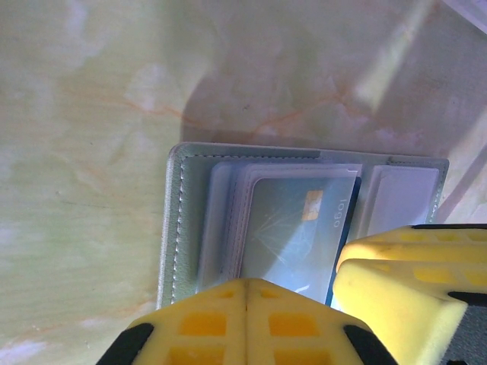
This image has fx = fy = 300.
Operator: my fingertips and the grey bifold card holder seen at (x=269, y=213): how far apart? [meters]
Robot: About 0.022 m.
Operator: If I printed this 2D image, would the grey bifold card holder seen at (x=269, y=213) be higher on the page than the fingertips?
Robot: Yes.
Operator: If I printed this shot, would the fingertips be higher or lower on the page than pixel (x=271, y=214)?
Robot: Lower.
